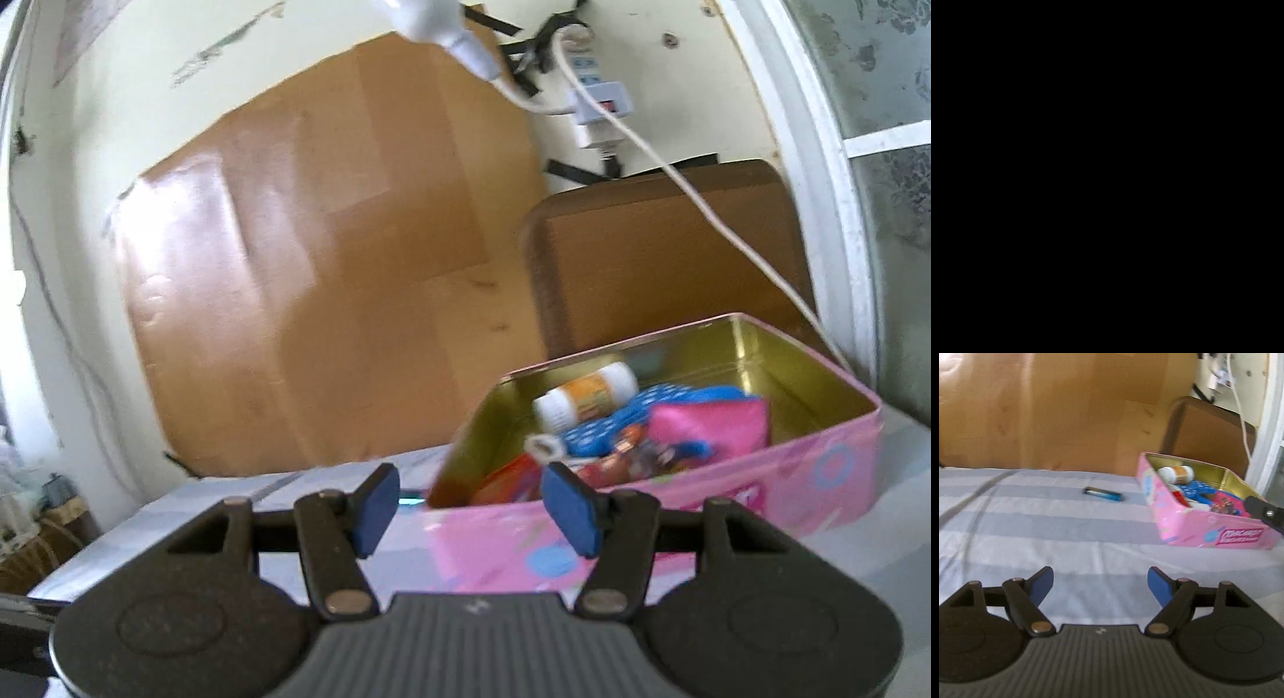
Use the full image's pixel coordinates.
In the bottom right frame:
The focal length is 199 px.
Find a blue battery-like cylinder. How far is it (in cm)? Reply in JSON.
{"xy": [1103, 494], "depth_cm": 37.8}
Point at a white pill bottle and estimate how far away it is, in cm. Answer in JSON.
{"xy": [1177, 474], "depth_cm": 43.9}
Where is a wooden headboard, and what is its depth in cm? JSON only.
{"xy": [1051, 411], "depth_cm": 39.5}
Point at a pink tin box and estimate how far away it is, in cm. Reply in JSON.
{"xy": [1208, 528], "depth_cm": 26.3}
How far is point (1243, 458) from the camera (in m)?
0.491
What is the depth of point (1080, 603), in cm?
19.3
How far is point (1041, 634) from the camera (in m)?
0.057
